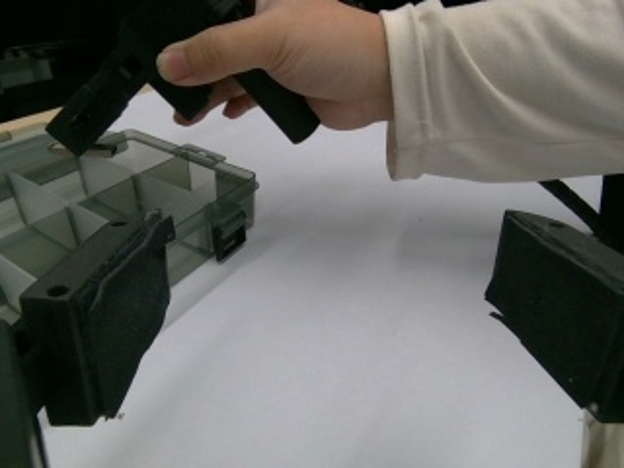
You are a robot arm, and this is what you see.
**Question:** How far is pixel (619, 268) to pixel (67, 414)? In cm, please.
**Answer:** They're about 10.1 centimeters apart.

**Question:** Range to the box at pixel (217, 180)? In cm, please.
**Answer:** Looks like 30.5 centimeters.

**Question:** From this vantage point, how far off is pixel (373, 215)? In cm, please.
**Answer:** It's about 33.4 centimeters away.

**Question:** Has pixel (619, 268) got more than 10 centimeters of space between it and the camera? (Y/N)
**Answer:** N

